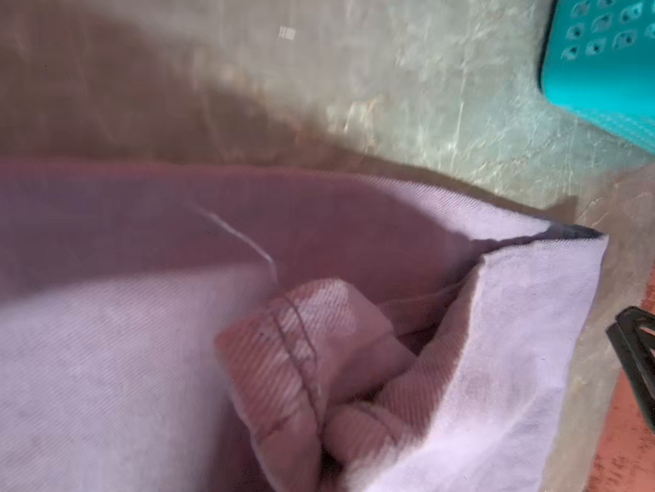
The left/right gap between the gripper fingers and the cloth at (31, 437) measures 0.08 m to the left.
